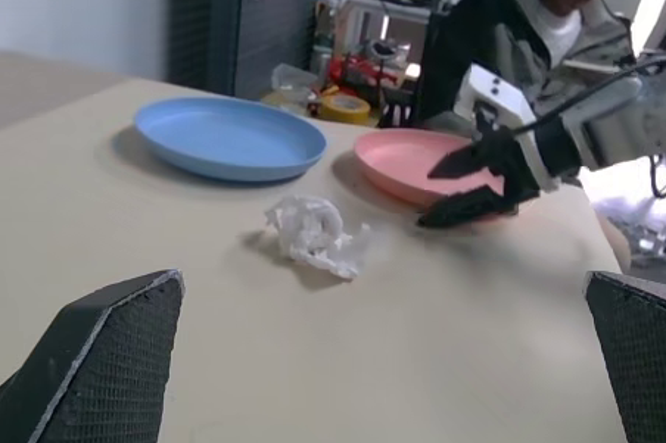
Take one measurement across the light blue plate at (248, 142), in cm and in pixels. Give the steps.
Real size ≈ 18.3 cm
Edge pixels: (136, 124), (321, 154)
Size in pixels = √((321 - 136)² + (154 - 124)²) = 187 px
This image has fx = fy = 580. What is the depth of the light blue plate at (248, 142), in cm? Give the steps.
Distance = focal length · real size / size in pixels = 580 · 18.3 / 187 = 56.8 cm
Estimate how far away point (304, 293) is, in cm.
39.3
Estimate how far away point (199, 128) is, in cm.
61.7
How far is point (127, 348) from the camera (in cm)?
7.9
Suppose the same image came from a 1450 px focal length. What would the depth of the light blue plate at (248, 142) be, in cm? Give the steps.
Distance = focal length · real size / size in pixels = 1450 · 18.3 / 187 = 141.9 cm
